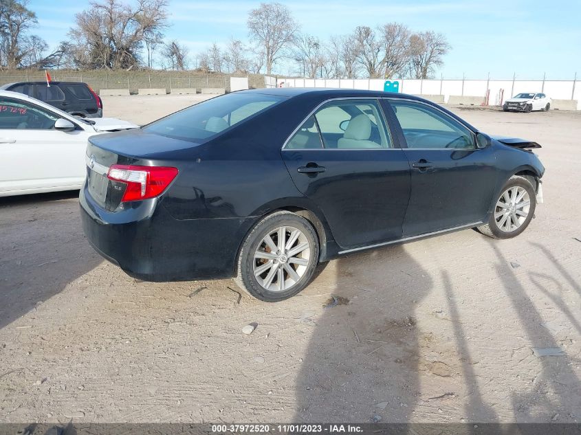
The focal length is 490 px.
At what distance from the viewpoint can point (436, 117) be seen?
4812mm

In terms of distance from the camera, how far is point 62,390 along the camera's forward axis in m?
2.78

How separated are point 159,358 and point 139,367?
0.47 feet

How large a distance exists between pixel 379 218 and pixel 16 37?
69707 mm

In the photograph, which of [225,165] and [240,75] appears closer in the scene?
[225,165]

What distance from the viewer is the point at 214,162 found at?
3.40m

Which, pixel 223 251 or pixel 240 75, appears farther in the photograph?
pixel 240 75

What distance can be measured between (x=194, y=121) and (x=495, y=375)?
9.71ft

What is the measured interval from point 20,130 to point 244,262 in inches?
183

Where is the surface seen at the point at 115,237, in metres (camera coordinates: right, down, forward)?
(-1.21, 0.14, 3.37)

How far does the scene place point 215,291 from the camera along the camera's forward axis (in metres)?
4.09

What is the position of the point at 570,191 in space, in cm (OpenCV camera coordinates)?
(463, -43, 807)

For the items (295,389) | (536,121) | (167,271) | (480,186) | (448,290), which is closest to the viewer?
(295,389)

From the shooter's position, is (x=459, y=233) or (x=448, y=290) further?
(x=459, y=233)

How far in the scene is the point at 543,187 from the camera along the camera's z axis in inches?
328

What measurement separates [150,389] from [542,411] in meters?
2.19

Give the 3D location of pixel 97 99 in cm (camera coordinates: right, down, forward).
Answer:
(-594, -361, 1498)

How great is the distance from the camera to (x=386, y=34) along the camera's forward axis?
7838cm

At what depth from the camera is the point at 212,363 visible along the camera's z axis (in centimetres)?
308

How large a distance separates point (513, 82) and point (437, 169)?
5097 centimetres

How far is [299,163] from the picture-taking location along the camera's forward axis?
12.3ft

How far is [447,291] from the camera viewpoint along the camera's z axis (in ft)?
13.7

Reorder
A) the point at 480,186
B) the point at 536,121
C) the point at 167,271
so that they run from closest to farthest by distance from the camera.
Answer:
the point at 167,271, the point at 480,186, the point at 536,121
